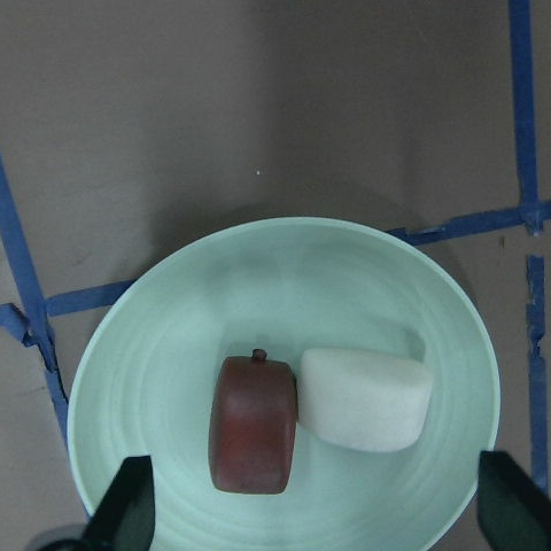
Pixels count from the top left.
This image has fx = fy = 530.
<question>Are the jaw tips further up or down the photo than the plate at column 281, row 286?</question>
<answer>The jaw tips are further down in the photo.</answer>
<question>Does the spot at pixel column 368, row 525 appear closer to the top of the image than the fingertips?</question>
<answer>No.</answer>
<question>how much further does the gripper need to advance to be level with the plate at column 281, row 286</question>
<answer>For the fingertips to be even with the plate, the arm must advance 0.094 metres.</answer>
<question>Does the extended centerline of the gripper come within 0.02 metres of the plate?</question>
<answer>no</answer>
